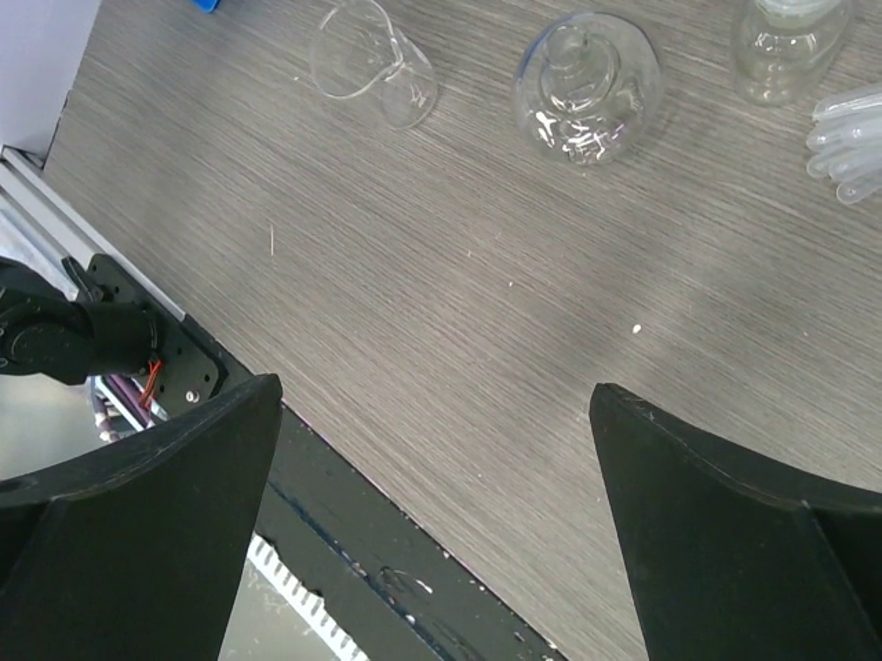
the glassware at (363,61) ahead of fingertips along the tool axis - 26.6 centimetres
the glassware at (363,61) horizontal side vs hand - left
